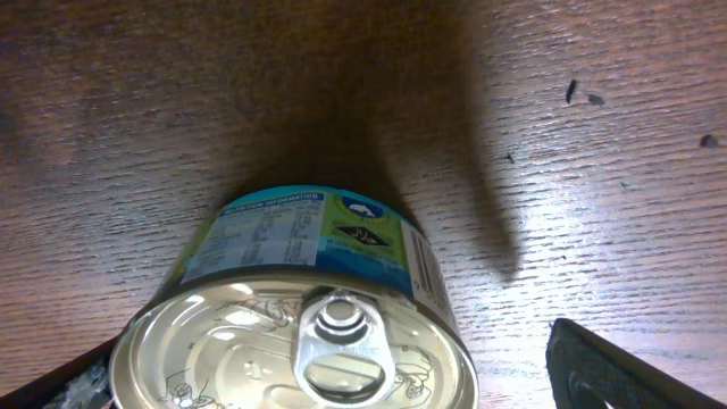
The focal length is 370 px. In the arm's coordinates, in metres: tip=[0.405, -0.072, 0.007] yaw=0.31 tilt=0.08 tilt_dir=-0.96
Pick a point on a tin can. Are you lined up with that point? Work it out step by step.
Tin can: at (297, 319)
Going straight down, the gripper lands at: (359, 338)
Gap right in the picture ≈ -0.012 m
Gap up in the picture ≈ 0.023 m
Picture right, in the arm's axes = (cos(yaw), sin(yaw)) = (cos(0.31), sin(0.31)) = (0.952, 0.305)
Picture up, in the arm's axes = (-sin(yaw), cos(yaw)) = (-0.305, 0.952)
Move = gap right * picture right + gap up * picture up = -0.012 * (0.952, 0.305) + 0.023 * (-0.305, 0.952) = (-0.018, 0.018) m
Target = tip + move = (0.405, -0.072) + (-0.018, 0.018) = (0.387, -0.054) m
Length of the move = sqrt((-0.018)^2 + 0.018^2) = 0.025 m
Lined up (within 0.02 m)? 0.025 >= 0.02, so no
